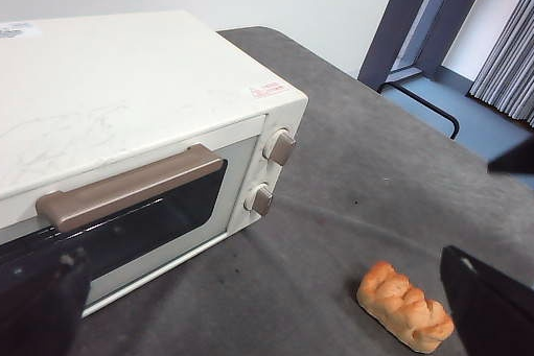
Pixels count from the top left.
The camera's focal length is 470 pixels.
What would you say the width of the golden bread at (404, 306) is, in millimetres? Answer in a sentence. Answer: A grasp on the golden bread at (404, 306) requires a jaw opening of about 58 millimetres.
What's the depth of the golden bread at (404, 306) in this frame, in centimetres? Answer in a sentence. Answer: Relative to the camera, the golden bread at (404, 306) sits at a depth of 51.3 centimetres.
